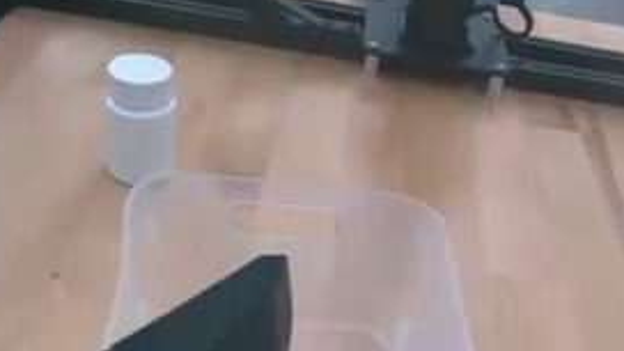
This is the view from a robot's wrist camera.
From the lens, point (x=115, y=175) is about 46 cm away.
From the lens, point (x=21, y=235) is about 41 cm away.
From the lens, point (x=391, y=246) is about 38 cm away.
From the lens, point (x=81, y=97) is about 53 cm away.
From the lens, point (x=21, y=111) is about 51 cm away.
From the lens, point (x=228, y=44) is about 63 cm away.
